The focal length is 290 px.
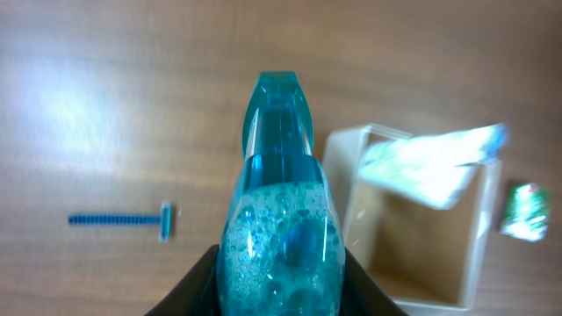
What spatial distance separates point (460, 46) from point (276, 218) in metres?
0.533

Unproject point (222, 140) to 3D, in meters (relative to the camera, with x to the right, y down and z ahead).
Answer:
(-0.078, -0.025, 0.379)

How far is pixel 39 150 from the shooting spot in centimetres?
33.2

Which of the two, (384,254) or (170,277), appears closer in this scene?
(170,277)

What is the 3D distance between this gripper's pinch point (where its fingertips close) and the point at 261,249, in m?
0.032

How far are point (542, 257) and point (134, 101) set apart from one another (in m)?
0.706

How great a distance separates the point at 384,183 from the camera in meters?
0.283

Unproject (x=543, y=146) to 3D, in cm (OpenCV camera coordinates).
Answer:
(46.6, -2.2, 50.2)

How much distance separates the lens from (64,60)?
0.339 metres

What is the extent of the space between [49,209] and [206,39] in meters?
0.283

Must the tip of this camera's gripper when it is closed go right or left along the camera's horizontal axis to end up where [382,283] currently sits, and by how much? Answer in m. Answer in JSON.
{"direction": "right", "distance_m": 0.135}

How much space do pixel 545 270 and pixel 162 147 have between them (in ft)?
2.201

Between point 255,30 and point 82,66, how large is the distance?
0.721 ft

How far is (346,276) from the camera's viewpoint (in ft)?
0.235

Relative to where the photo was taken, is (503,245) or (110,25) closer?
(110,25)

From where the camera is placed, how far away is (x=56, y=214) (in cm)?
33.5

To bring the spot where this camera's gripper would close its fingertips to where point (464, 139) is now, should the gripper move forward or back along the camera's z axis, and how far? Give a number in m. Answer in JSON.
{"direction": "forward", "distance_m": 0.124}

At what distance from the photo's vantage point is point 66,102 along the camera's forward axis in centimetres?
33.8

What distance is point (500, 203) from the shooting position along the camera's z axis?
48.1 centimetres

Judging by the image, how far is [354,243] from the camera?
0.419 meters

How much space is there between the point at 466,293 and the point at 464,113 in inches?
10.90

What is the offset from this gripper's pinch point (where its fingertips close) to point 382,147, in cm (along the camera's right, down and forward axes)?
(10.7, -4.6, 20.3)

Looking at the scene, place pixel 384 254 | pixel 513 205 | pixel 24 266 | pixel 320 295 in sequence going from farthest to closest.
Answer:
1. pixel 513 205
2. pixel 384 254
3. pixel 24 266
4. pixel 320 295

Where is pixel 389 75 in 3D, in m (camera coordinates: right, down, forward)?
(0.165, -0.127, 0.435)

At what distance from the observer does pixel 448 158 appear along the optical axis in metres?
0.226

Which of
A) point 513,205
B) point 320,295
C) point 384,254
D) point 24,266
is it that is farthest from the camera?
point 513,205

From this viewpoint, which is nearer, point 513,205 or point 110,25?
point 110,25
